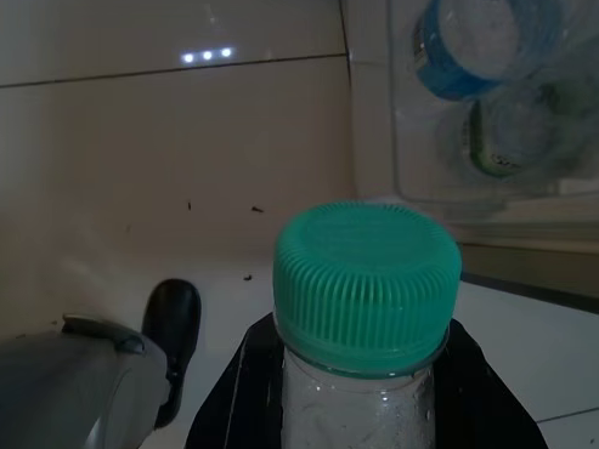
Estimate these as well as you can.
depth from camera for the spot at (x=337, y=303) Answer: ~6.7 centimeters.
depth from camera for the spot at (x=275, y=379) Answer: ~8.1 centimeters.
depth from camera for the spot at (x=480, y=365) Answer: ~7.9 centimeters.
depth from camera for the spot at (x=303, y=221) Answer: ~8.5 centimeters.
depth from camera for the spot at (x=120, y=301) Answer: ~67.5 centimeters.
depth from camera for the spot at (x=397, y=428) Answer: ~7.6 centimeters.
